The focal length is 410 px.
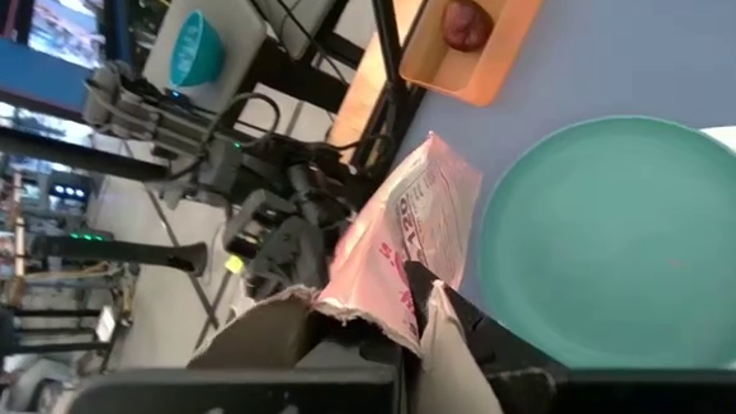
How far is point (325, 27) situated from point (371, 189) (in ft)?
1.10

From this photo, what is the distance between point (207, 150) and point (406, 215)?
14.45 inches

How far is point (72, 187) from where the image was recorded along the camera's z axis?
4.47 meters

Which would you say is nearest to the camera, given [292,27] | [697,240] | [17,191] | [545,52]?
[697,240]

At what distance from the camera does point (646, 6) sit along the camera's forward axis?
0.41m

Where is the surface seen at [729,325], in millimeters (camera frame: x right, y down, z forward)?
(288, 95, 321)

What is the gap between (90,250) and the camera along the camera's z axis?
2557 millimetres

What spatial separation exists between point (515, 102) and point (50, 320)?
483.3 centimetres

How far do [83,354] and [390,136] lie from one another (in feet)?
14.78

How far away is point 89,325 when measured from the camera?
406.6 centimetres

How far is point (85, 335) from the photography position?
3.98 metres

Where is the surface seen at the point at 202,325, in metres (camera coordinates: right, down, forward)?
(-1.108, 0.795, 2.746)

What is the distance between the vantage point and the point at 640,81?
40.5 cm

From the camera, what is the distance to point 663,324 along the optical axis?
1.160ft

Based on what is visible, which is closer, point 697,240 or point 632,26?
point 697,240

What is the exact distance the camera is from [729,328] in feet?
1.05

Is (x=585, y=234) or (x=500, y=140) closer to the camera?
(x=585, y=234)

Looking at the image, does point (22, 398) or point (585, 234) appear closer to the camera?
point (585, 234)

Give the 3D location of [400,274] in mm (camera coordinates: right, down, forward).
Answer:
(7, 15, 91)

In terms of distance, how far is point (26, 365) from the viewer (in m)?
3.53

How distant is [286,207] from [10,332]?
4289mm

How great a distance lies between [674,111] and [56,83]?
828 millimetres

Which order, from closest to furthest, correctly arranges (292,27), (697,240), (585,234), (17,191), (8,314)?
(697,240) < (585,234) < (292,27) < (8,314) < (17,191)
